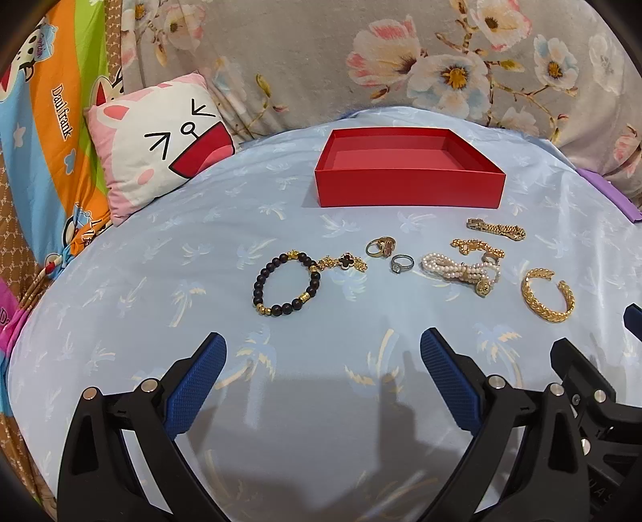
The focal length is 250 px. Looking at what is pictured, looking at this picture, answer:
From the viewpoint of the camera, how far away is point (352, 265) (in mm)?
213

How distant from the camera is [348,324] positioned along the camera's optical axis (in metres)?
0.168

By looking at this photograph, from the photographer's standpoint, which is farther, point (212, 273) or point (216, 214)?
point (216, 214)

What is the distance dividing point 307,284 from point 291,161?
338 millimetres

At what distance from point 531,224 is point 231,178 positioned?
20.03 inches

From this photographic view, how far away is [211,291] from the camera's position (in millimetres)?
210

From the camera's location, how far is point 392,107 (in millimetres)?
507

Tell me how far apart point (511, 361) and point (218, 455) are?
19.5 centimetres

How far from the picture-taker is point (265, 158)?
1.577 ft

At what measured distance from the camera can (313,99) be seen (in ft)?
1.736

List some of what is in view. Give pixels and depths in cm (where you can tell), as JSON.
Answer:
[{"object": "black bead bracelet", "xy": [286, 283]}, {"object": "gold leaf cuff", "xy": [548, 295]}, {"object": "pearl bracelet", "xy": [462, 273]}, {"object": "empty red box", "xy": [409, 187], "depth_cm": 26.5}, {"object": "clover chain", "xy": [345, 262]}, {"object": "cat-face pillow", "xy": [161, 137], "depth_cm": 40.5}]

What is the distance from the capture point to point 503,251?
0.661ft

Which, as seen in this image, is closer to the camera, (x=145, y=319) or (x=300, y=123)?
(x=145, y=319)

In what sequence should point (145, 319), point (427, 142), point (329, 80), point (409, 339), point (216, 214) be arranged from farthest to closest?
point (329, 80) → point (427, 142) → point (216, 214) → point (145, 319) → point (409, 339)

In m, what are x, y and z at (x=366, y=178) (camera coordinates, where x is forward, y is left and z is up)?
(0.267, -0.051, 0.094)

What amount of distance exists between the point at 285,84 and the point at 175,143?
11.97 inches

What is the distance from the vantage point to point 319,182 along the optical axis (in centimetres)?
28.0

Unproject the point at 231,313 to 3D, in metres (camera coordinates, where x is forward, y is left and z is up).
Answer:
(0.188, 0.073, -0.043)
